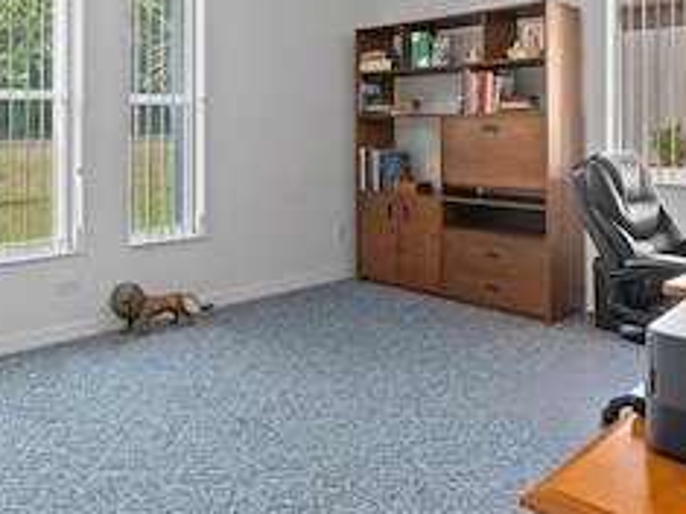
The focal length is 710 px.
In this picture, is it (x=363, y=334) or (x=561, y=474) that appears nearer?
(x=561, y=474)

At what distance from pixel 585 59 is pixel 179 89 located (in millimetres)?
2564

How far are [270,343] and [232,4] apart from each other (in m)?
2.20

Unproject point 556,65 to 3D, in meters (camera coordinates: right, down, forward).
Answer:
(1.32, -1.19, 4.13)

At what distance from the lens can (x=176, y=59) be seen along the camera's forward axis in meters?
4.38

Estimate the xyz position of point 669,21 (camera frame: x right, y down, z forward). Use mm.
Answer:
(1931, -1393, 3873)

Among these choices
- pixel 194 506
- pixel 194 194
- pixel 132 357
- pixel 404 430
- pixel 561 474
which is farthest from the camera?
pixel 194 194

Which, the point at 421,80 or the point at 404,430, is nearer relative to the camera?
the point at 404,430

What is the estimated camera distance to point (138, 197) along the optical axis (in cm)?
434

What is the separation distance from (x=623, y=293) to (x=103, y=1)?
313 cm

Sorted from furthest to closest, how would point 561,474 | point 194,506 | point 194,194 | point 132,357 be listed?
point 194,194 > point 132,357 > point 194,506 > point 561,474

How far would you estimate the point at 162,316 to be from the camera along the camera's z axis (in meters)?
4.46

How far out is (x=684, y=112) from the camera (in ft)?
12.8

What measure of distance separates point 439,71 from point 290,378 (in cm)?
259

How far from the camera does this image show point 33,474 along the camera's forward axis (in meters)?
2.62

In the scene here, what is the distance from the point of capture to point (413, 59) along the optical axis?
196 inches

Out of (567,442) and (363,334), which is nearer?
(567,442)

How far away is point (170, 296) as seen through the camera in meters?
4.31

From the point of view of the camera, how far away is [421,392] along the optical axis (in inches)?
126

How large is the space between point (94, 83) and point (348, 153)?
79.8 inches

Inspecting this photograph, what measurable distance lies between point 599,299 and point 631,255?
1048mm

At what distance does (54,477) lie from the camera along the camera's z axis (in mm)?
2594

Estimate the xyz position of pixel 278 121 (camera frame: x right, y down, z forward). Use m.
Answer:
(-0.43, -0.98, 4.92)
